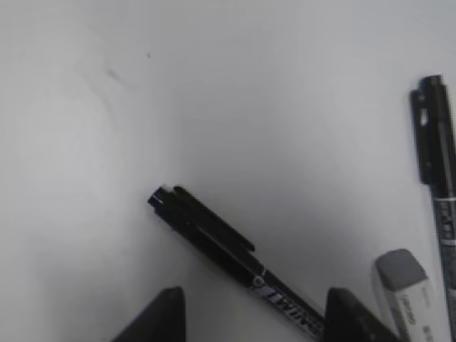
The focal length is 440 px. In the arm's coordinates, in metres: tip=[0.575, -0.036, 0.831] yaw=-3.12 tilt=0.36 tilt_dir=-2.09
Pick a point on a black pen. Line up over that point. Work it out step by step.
Black pen: at (185, 213)
Spot straight below the gripper: (226, 275)
Offset right in the image: about -0.015 m
Offset up in the image: about 0.023 m
Image right, in the arm's axes = (cos(yaw), sin(yaw)) = (cos(-3.12), sin(-3.12)) = (-1.000, -0.022)
Image up, in the arm's axes = (-sin(yaw), cos(yaw)) = (0.022, -1.000)
Move = offset right * image right + offset up * image up = -0.015 * (-1.000, -0.022) + 0.023 * (0.022, -1.000) = (0.016, -0.023) m
Target = tip + move = (0.575, -0.036) + (0.016, -0.023) = (0.591, -0.059) m
Distance to move = sqrt(0.016^2 + (-0.023)^2) = 0.028 m
Already lined up (within 0.02 m)? 0.028 >= 0.02, so no
